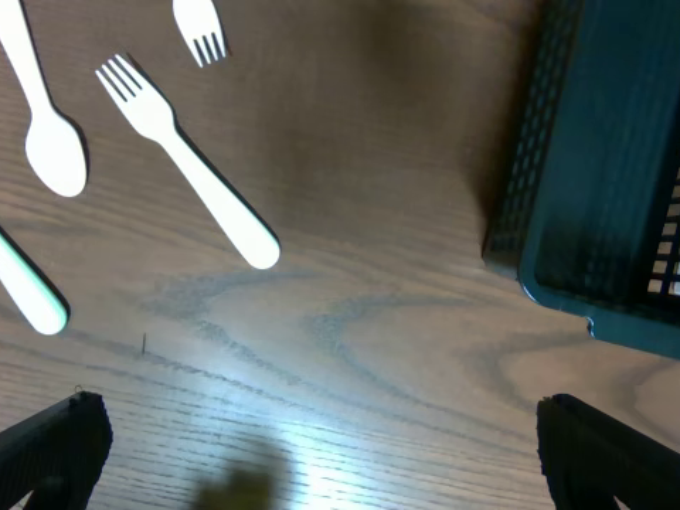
Suppose the black basket located at (x=626, y=234) and a cup placed at the exact middle of the image trade positions. Which way does the cup travel, left or right?
Right
If something struck the black basket located at (x=626, y=234) on its right as seen in the photo, would the black basket located at (x=626, y=234) move toward the middle or the edge of the frame?
The middle
